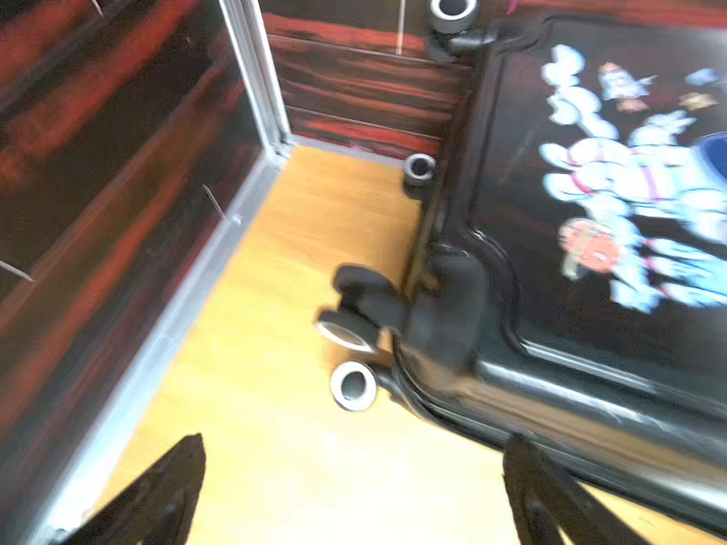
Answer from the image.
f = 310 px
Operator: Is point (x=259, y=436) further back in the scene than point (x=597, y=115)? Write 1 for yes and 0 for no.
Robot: 1
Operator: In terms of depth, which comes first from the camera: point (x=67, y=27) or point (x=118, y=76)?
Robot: Point (x=67, y=27)
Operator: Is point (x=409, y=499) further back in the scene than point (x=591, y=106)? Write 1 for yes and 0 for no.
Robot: 1
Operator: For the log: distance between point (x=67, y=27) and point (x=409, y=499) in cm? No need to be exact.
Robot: About 54 centimeters
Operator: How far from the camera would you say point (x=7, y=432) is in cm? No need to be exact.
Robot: About 30 centimeters
